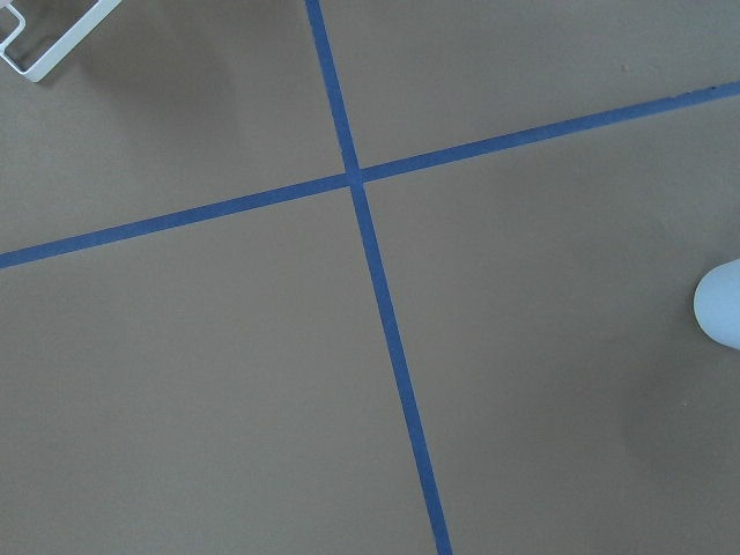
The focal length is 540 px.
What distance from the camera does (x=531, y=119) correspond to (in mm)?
379

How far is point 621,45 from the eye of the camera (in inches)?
15.04

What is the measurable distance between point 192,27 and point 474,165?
22.2 centimetres

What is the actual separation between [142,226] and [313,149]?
0.130 meters

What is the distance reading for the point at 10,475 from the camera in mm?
367

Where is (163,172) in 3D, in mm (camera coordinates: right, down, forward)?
(-145, -75, 376)

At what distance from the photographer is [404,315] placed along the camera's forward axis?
37.3 centimetres

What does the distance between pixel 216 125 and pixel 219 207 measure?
5.8 centimetres

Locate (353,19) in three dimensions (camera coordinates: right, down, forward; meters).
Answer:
(-0.012, -0.186, 0.381)

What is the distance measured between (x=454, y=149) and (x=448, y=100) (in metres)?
0.036

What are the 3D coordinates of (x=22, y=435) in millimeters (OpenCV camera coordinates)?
(-240, 107, 368)

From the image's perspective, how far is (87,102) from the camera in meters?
0.378

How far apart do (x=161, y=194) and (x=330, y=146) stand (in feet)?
0.402

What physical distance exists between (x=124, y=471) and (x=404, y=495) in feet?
0.631

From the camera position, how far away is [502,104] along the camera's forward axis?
380mm

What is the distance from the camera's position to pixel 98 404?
1.213 ft

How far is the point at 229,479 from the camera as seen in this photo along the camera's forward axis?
1.208 ft

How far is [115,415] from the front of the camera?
14.54 inches
